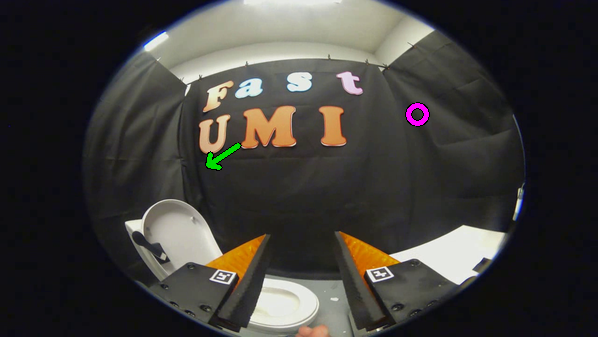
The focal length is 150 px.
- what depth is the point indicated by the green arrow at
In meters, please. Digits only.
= 1.072
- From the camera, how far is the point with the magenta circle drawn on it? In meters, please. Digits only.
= 0.840
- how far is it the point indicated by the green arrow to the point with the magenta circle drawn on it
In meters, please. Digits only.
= 1.720
